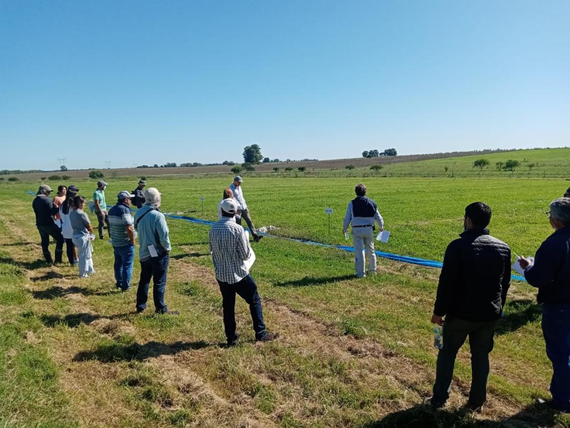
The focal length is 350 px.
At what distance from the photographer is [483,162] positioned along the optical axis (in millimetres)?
78000

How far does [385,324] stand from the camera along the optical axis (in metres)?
6.03

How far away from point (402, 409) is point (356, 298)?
3.36 meters

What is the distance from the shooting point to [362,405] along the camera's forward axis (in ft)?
13.1

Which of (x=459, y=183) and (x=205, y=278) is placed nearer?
(x=205, y=278)

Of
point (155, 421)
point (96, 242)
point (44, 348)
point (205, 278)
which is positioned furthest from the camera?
point (96, 242)

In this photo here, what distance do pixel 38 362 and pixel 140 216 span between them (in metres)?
2.59

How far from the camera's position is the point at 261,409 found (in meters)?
3.93

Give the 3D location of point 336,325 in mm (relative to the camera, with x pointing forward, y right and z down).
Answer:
(6008, 870, 1883)

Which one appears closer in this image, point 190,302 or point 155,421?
point 155,421

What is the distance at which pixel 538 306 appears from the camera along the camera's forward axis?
22.0 feet

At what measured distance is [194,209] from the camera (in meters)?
22.7

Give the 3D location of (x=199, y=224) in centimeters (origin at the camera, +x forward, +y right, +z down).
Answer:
(1702, -411, 49)

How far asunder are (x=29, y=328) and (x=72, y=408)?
2622 millimetres

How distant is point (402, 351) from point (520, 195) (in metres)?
27.8

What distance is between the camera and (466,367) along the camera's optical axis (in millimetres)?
4684

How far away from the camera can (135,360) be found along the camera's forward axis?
486 centimetres

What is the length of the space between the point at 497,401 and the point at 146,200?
5.81m

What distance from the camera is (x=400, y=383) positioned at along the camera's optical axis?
4391 millimetres

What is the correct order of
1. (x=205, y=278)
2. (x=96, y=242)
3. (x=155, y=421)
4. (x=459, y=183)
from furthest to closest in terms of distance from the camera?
(x=459, y=183) → (x=96, y=242) → (x=205, y=278) → (x=155, y=421)

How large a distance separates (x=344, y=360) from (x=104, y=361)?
331 cm

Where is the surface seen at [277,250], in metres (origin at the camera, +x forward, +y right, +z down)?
(11.62, -0.24, 1.19)

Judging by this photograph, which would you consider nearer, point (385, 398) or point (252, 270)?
point (385, 398)
